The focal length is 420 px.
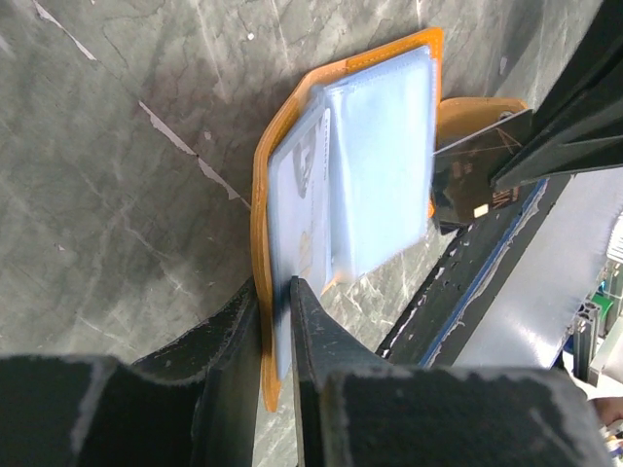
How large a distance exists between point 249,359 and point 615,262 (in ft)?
2.638

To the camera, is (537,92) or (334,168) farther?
(537,92)

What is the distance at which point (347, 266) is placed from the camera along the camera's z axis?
199 mm

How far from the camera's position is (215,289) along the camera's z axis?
0.560 ft

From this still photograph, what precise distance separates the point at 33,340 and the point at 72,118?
0.231 ft

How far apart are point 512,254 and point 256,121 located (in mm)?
300

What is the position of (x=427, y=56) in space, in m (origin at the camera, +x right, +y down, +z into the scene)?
(0.049, -0.075, 0.180)

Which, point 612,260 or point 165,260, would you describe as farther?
point 612,260

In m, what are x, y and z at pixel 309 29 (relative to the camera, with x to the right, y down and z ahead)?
(-0.001, -0.076, 0.156)

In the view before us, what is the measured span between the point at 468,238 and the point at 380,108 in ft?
0.575

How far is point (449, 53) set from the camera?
0.219m

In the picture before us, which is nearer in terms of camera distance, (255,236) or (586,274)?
(255,236)

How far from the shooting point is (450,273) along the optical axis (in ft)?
1.032

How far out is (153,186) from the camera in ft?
0.450

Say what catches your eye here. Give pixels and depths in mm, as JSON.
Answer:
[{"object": "black card", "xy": [477, 180], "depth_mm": 234}]

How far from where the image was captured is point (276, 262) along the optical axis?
0.439ft

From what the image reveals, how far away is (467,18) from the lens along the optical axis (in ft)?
0.719

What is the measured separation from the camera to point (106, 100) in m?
0.118
